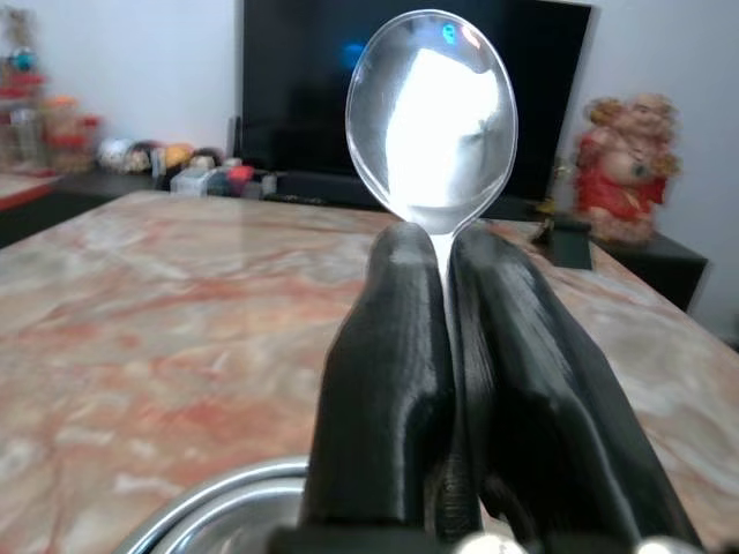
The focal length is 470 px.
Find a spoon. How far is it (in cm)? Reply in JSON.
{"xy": [433, 113], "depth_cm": 11.4}
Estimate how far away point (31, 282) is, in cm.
51.1
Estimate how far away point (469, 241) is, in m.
0.090
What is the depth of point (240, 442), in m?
0.315
